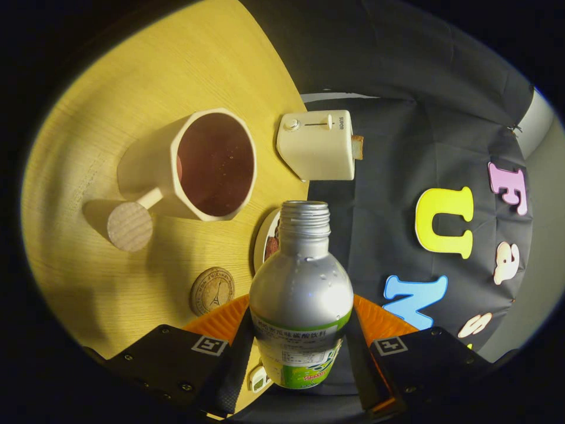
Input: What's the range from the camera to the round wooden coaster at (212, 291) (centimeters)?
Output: I'd estimate 23.9 cm.
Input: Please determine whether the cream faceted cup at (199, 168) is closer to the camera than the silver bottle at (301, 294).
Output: no
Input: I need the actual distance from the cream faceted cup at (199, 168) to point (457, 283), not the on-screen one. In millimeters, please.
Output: About 917 mm.
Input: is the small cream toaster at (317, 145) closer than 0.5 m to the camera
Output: yes
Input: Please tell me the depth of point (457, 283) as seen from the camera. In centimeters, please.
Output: The depth is 47.9 cm.
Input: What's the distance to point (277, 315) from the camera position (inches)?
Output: I'd estimate 3.4 in.
